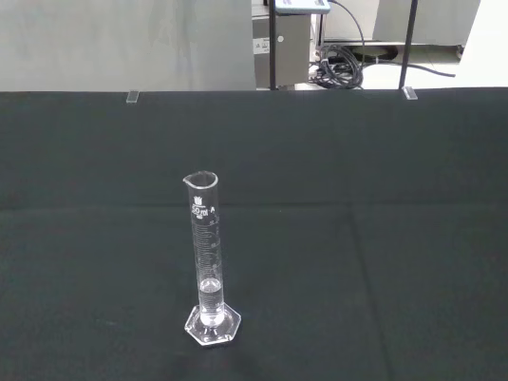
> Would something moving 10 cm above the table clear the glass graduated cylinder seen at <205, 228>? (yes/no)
No
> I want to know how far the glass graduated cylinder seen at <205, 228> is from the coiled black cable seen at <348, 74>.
They're about 219 cm apart.
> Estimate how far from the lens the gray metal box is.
I'd say 220 cm.
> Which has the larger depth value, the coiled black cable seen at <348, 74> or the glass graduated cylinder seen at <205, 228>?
The coiled black cable is the more distant one.
